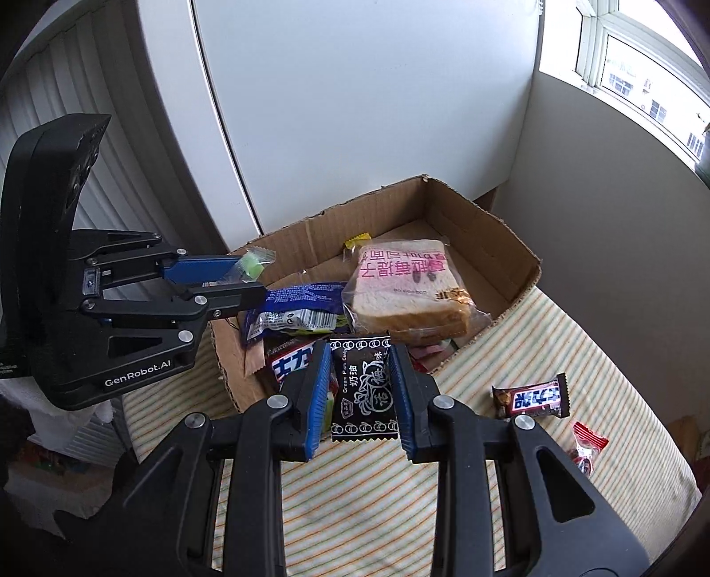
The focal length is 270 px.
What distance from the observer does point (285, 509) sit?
0.483 feet

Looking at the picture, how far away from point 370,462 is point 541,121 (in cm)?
68.7

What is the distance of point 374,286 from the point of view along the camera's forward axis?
0.19 metres

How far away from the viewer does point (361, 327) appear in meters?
0.18

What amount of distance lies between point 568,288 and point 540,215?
0.713 ft

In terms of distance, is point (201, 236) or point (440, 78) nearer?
point (440, 78)

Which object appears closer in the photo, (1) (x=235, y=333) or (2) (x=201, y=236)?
(1) (x=235, y=333)

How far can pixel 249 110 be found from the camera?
184 millimetres

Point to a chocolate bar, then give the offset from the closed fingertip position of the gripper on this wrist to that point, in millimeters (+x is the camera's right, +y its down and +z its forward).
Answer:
(530, 397), offset (139, 57, 42)

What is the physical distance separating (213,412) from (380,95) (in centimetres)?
35.6

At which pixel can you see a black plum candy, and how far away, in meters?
[364, 391], 0.107 meters

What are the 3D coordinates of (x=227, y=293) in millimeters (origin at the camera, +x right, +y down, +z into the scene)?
(-71, 7, 140)

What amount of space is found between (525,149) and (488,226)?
46.8 cm

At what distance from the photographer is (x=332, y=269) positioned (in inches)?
11.02

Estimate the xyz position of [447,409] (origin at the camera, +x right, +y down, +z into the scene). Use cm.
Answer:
(2.7, 3.8, 7.1)

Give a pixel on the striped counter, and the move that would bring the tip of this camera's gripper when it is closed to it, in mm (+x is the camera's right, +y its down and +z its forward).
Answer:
[555, 337], offset (197, 21, 85)

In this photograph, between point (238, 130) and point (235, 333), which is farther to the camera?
point (235, 333)

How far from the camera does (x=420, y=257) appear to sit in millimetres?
205

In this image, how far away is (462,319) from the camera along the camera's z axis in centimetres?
16.8

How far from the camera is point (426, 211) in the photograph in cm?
30.8
